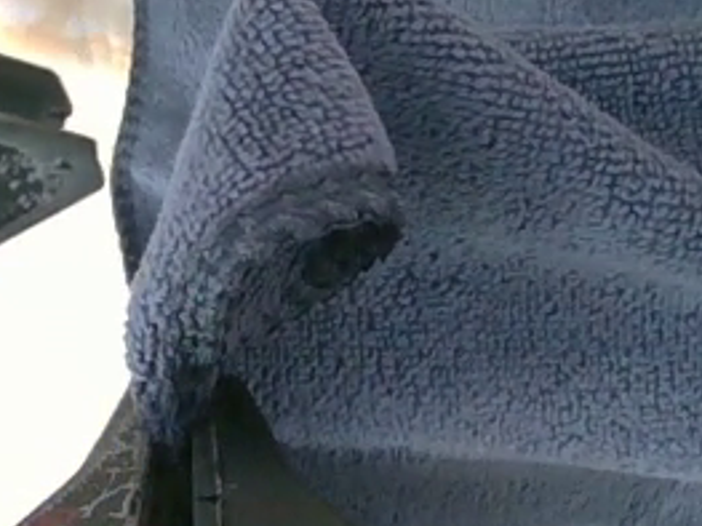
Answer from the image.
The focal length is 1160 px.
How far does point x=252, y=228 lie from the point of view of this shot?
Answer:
12.1 centimeters
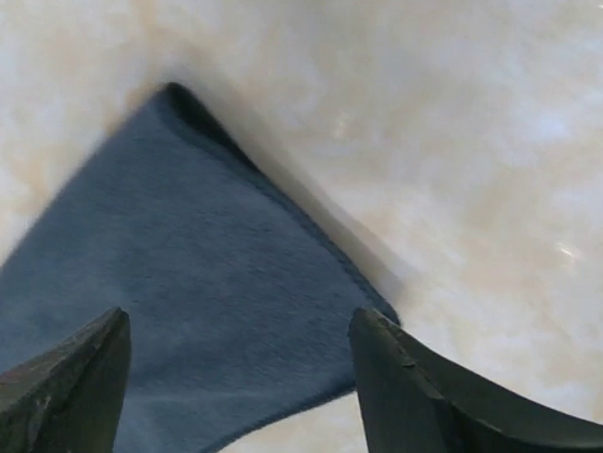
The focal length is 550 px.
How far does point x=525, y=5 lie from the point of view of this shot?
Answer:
17.0 centimeters
